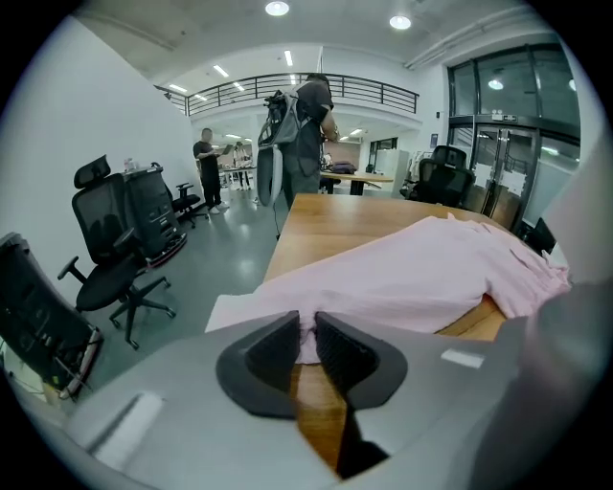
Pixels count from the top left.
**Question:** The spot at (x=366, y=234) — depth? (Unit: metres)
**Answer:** 0.25

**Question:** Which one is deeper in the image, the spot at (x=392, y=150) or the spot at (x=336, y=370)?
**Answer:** spot at (x=392, y=150)

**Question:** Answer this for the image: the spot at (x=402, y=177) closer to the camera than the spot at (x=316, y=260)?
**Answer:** No.

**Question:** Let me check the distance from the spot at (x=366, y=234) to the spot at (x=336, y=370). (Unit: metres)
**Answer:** 0.22

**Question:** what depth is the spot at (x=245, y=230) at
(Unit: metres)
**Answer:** 2.00

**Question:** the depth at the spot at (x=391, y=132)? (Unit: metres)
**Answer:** 4.38

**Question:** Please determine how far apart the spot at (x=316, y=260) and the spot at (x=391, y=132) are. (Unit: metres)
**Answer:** 6.95

